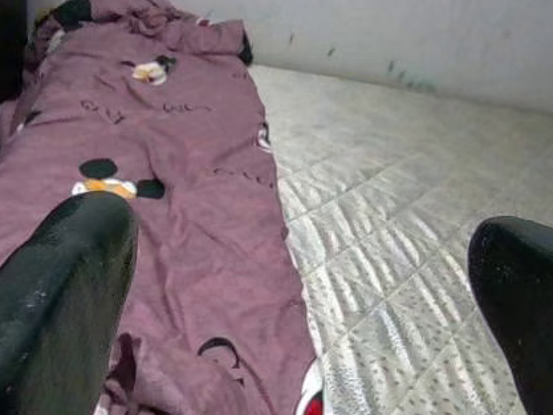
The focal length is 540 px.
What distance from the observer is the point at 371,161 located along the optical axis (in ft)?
3.544

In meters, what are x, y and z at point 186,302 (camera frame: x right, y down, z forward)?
(-0.098, 0.103, 0.587)

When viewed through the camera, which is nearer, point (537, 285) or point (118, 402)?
point (537, 285)

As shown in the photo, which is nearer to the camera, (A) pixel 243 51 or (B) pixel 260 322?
(B) pixel 260 322

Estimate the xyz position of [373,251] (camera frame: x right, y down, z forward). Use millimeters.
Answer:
(142, 64, 797)

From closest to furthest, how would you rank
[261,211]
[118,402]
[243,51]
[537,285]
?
[537,285] < [118,402] < [261,211] < [243,51]

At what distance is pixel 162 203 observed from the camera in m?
0.750

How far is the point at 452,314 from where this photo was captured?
2.335 feet

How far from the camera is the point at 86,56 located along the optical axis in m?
1.112

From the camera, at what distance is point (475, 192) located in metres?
1.059

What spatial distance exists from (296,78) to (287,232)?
0.761m

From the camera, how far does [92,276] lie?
0.257ft

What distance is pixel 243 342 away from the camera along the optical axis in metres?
0.549

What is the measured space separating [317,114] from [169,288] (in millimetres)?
734

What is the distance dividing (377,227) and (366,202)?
0.075 metres

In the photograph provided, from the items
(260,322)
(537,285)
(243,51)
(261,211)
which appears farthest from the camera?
(243,51)

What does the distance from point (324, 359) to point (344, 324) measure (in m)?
0.067

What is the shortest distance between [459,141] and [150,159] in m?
0.789

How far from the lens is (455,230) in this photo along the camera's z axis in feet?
2.984

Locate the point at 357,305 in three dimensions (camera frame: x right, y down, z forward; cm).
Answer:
(10.2, 12.3, 68.3)

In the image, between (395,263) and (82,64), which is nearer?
(395,263)

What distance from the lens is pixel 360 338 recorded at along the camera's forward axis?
24.92 inches

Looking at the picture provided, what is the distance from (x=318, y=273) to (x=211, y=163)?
265mm
